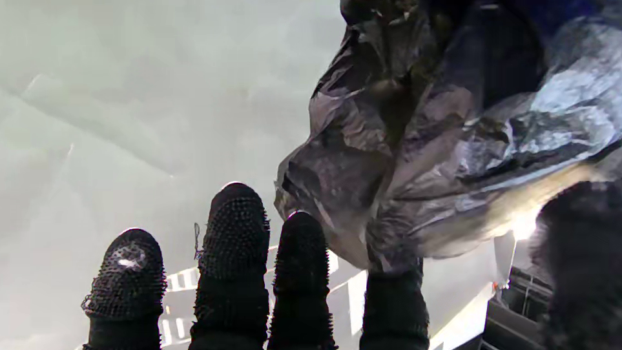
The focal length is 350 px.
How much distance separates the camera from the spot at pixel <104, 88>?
It's roughly 434mm from the lens.
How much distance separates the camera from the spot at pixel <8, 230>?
It's roughly 382mm from the lens.
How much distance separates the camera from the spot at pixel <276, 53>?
It's roughly 586mm from the lens.
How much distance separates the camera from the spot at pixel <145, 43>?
It's roughly 462mm from the lens.
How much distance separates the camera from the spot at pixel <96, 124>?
It's roughly 433mm from the lens.
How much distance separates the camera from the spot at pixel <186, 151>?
It's roughly 512mm from the lens.
